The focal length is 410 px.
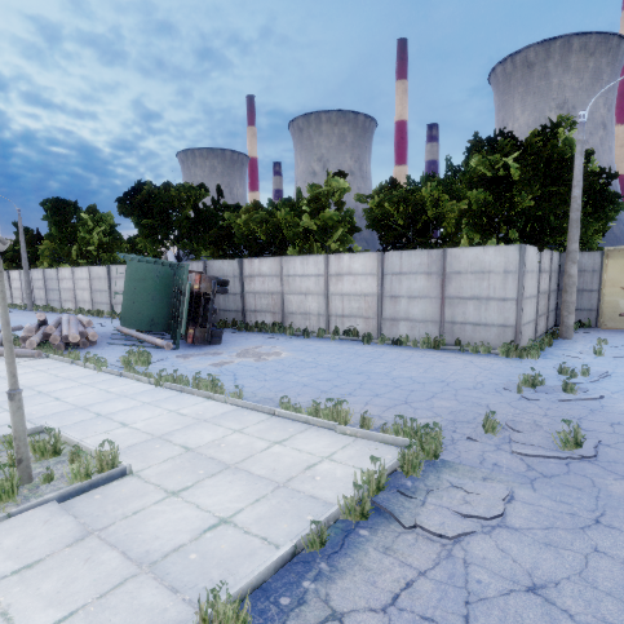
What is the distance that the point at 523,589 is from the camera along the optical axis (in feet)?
11.5

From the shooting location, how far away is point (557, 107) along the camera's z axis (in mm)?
77400

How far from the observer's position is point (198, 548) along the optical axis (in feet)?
13.8

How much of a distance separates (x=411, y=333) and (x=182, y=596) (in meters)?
14.5

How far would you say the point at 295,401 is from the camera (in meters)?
9.24

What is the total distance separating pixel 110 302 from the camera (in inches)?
1247

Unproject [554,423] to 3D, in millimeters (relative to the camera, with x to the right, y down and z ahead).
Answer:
(4563, 2103, 7529)

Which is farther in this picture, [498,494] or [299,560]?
[498,494]

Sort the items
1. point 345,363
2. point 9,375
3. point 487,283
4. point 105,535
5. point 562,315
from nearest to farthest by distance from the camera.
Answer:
1. point 105,535
2. point 9,375
3. point 345,363
4. point 487,283
5. point 562,315

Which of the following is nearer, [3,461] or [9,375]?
[9,375]

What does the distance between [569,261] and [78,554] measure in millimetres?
18615

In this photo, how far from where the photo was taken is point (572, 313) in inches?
663

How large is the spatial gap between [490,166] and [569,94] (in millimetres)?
78830

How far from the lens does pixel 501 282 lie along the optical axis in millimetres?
14645

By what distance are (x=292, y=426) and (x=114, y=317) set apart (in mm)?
25697

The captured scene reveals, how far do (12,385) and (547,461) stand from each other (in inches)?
300

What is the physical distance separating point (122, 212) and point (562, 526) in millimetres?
32727

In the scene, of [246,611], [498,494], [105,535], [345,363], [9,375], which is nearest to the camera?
[246,611]

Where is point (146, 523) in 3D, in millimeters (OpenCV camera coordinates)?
(-1904, 2457, 4670)

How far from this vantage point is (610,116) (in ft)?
257

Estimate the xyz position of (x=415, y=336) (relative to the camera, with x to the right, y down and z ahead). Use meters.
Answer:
(4.25, 1.06, 16.82)

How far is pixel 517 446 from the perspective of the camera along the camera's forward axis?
6538 millimetres

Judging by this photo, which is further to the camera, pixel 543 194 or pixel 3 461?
pixel 543 194
